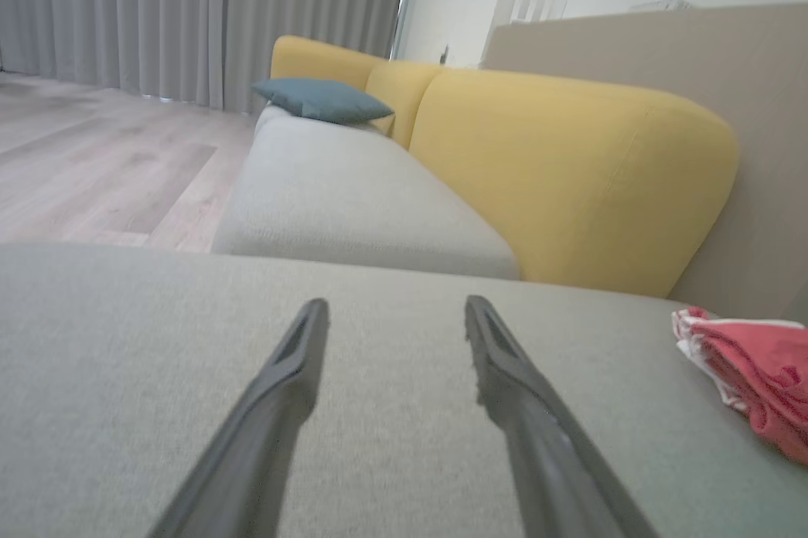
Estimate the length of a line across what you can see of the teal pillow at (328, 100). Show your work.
Actual span ≈ 65.1 cm
Edge pixels: (252, 87), (393, 112)
Span in the image = √((393 − 252)² + (112 − 87)²) = 143 px
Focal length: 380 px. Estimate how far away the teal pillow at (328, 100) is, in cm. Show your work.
Distance from the camera = focal length × actual span ÷ span in the image = 380 × 65.1 ÷ 143 = 173.0 cm
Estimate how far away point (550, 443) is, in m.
0.066
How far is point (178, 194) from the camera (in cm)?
145.5
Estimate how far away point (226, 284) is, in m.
0.366
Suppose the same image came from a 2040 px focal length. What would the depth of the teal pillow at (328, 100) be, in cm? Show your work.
Distance from the camera = focal length × actual span ÷ span in the image = 2040 × 65.1 ÷ 143 = 928.7 cm
